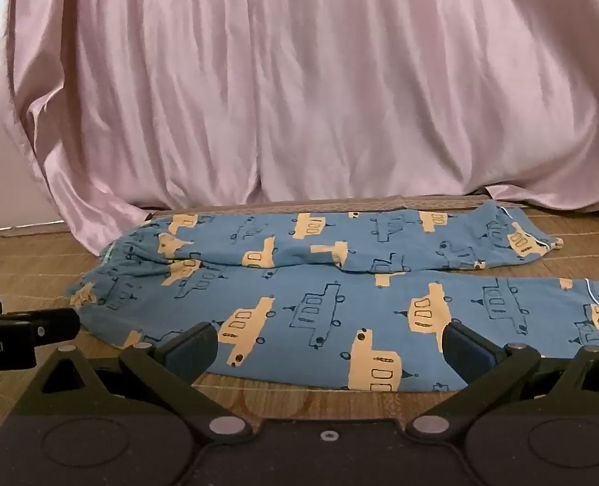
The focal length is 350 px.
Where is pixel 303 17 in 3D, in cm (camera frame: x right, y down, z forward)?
(-0.2, -34.4, 45.5)

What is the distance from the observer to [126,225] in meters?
0.556

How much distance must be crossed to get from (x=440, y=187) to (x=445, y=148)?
0.238 feet

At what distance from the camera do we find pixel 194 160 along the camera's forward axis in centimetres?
61.0

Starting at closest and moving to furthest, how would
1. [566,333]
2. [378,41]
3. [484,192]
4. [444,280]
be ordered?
[566,333] < [444,280] < [378,41] < [484,192]

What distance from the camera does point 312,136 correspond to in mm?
558

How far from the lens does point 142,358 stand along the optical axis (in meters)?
0.081

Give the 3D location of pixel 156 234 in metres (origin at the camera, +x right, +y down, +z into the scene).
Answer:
(-0.205, -0.012, 0.473)

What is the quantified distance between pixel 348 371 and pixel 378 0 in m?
0.512

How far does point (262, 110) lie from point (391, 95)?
212 mm

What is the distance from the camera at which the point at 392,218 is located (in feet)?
1.656

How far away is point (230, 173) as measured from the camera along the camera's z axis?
61.9 centimetres

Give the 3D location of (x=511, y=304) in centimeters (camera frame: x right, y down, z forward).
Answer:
(21.8, 6.5, 31.1)

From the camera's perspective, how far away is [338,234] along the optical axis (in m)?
0.483

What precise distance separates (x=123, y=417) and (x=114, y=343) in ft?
1.021

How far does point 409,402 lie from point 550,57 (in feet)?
1.791

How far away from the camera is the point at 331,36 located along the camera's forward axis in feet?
1.541

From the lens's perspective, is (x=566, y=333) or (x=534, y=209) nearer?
(x=566, y=333)

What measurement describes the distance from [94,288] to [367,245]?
0.363 meters

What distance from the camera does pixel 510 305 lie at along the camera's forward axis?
1.015ft

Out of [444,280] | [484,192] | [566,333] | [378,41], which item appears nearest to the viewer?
[566,333]

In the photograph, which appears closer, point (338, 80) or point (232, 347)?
point (232, 347)
